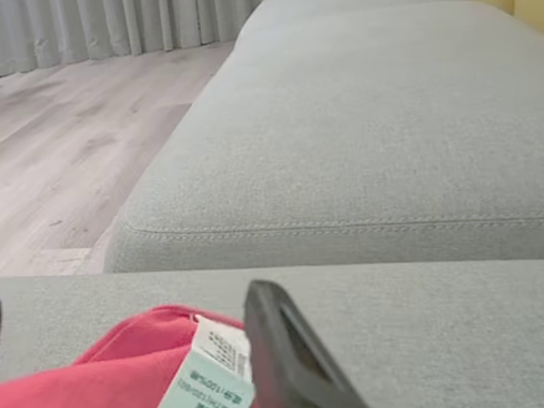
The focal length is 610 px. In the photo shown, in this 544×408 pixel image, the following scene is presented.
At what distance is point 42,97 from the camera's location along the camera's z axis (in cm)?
287.6

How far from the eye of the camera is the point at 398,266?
16.26 inches

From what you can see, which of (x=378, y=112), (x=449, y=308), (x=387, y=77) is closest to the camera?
(x=449, y=308)

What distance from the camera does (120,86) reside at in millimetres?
2843

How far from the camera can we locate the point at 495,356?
0.980 feet

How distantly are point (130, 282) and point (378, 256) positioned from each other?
23.1 centimetres

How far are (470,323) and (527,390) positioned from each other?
5.6 cm

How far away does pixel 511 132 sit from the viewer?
24.67 inches

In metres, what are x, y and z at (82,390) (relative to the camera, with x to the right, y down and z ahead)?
(-0.065, 0.065, 0.202)

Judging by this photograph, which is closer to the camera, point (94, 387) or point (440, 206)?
point (94, 387)

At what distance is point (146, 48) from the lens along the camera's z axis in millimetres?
3649

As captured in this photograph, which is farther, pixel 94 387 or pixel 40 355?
pixel 40 355

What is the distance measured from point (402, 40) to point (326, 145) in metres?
0.461

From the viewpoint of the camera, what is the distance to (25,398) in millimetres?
202

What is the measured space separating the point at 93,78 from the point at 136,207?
106.28 inches

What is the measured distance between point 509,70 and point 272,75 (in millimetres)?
307

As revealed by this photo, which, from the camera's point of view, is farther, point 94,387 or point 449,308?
point 449,308

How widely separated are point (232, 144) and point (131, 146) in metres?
1.330

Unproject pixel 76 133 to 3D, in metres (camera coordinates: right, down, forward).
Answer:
(-0.710, -0.266, 2.180)

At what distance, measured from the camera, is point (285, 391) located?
8.3 cm

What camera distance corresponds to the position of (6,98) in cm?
294.5

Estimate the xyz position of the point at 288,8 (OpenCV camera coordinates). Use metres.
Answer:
(0.034, -0.545, 1.822)

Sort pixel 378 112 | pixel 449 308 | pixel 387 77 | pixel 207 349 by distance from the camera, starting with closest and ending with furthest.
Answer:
1. pixel 207 349
2. pixel 449 308
3. pixel 378 112
4. pixel 387 77
